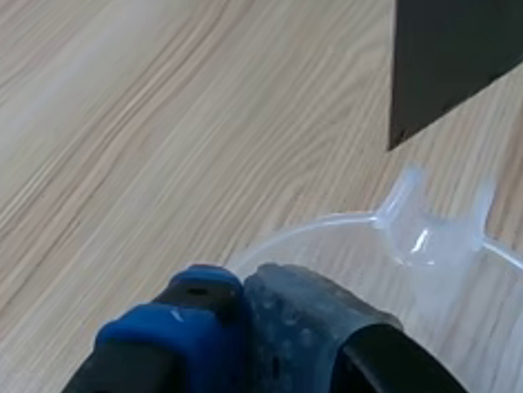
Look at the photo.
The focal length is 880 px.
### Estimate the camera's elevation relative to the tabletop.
247mm

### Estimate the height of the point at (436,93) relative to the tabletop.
163mm

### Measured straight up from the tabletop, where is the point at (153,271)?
0mm

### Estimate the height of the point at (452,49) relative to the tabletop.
170mm

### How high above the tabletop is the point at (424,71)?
169mm

